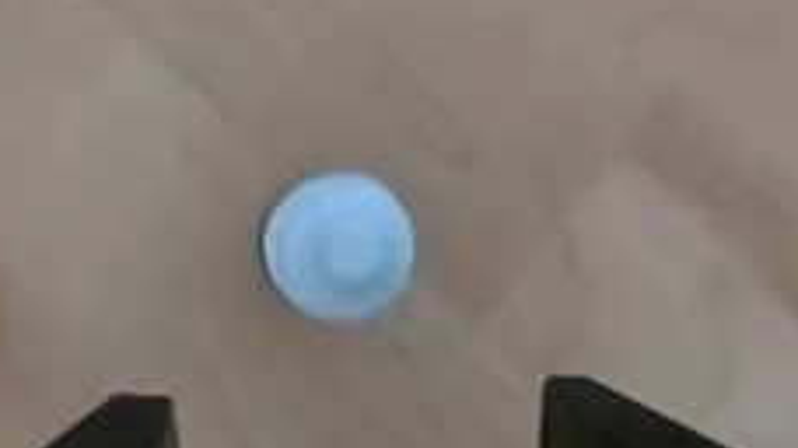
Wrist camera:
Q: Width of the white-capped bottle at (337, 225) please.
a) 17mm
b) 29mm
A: a)
